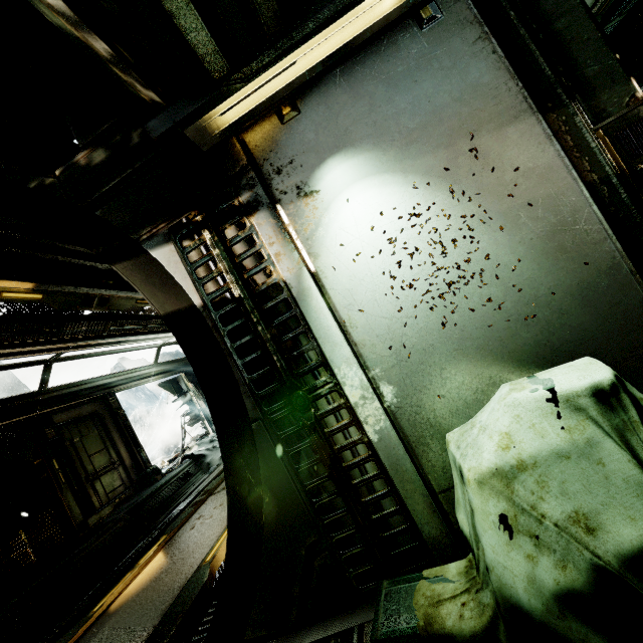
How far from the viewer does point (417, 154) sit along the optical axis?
77.6 inches

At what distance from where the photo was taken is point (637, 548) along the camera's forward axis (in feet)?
3.77

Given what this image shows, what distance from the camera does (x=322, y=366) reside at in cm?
210

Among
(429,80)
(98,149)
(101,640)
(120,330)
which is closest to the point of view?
(429,80)

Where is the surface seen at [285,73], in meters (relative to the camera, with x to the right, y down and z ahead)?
(-0.21, -1.49, 1.94)

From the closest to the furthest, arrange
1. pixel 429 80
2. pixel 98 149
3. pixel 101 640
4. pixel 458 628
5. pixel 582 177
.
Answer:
pixel 458 628, pixel 582 177, pixel 429 80, pixel 98 149, pixel 101 640

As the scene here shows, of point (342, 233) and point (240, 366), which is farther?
point (240, 366)

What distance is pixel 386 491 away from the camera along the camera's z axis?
2.05m

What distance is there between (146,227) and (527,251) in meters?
2.48

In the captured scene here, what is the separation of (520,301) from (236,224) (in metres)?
1.86

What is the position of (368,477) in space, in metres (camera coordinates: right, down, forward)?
(0.30, 1.01, 2.07)

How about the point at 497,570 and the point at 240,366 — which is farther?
the point at 240,366

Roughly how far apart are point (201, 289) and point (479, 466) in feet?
6.32

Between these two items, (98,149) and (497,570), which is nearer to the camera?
(497,570)

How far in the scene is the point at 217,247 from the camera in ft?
7.24

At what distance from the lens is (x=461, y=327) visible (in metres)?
1.95

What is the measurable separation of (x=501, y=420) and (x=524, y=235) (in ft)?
3.70

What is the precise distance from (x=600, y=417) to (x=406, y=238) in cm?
129

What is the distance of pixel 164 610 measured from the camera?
10.6 ft

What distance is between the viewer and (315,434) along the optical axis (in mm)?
2121

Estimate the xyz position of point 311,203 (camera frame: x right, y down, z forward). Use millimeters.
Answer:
(-62, -767, 2088)

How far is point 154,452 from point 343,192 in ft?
87.1

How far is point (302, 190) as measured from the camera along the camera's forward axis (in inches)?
82.5
